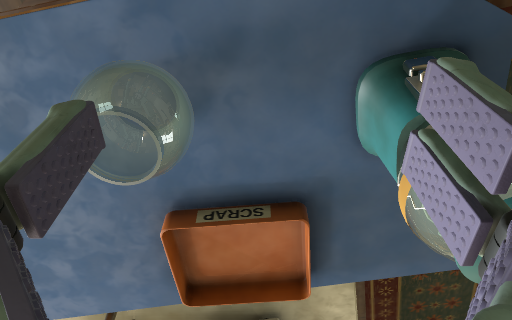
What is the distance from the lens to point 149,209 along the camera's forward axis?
530 mm

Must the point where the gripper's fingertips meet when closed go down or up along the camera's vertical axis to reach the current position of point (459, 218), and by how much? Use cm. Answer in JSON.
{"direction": "down", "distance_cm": 2.8}

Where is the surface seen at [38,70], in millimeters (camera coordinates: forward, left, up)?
(416, 240, 99)

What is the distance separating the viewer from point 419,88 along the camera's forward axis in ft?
1.139

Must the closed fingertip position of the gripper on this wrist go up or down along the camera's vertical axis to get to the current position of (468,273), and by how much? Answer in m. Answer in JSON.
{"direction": "down", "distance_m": 0.093}

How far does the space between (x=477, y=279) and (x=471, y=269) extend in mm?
15

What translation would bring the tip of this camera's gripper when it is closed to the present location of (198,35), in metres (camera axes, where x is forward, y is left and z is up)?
(0.266, 0.061, 0.120)

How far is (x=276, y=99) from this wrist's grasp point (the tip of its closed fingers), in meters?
0.314

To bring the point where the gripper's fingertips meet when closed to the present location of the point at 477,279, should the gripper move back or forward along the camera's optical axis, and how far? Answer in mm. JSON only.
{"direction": "forward", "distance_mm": 144}

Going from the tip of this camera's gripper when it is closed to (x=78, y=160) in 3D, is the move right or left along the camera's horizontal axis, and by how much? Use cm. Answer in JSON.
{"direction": "left", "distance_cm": 5.6}

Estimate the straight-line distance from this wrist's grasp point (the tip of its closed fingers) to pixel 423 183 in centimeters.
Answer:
5.9

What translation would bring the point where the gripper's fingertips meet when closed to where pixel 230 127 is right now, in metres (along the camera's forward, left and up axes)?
(0.328, 0.031, 0.028)

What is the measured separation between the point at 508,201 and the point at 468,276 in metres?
0.068

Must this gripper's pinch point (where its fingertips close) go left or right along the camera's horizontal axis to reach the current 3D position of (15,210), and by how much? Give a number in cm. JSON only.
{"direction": "left", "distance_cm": 6.0}

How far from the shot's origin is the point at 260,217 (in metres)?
0.497

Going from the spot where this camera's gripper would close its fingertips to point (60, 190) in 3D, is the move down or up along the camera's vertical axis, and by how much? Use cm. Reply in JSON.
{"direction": "down", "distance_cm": 2.0}

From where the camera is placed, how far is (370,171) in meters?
0.495

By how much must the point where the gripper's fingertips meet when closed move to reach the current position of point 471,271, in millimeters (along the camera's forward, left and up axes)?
(138, -153, -91)

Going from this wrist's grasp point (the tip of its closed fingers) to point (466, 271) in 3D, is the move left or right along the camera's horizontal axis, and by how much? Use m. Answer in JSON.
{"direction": "right", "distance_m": 0.150}
